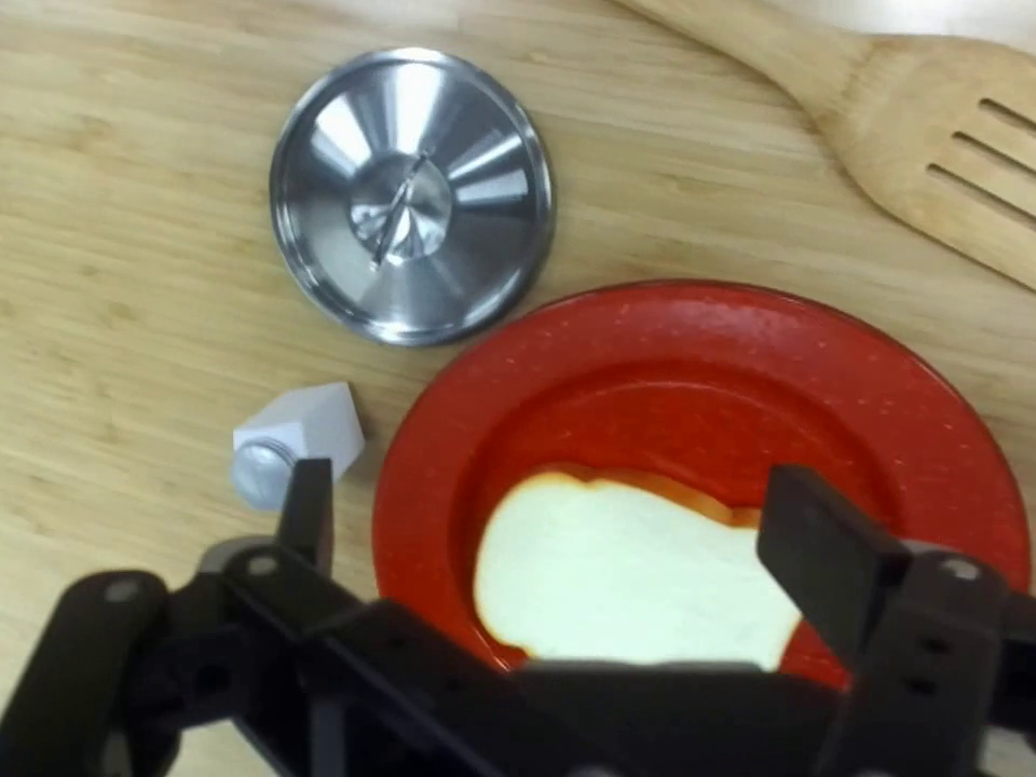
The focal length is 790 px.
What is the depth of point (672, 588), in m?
0.338
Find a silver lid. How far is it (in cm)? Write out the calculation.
Pixel: (263, 460)
Opposite edges: (252, 506), (269, 439)
Apparent span = √((269 − 252)² + (506 − 439)²) = 69 px
True span ≈ 3.1 cm
Depth = focal length × true span ÷ apparent span = 790 × 3.1 ÷ 69 = 35.5 cm
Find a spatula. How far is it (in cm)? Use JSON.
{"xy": [954, 120], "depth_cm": 27.1}
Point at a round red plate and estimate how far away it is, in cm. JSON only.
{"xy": [691, 381], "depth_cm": 32.7}
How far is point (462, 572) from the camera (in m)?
0.379
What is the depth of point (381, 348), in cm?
36.9
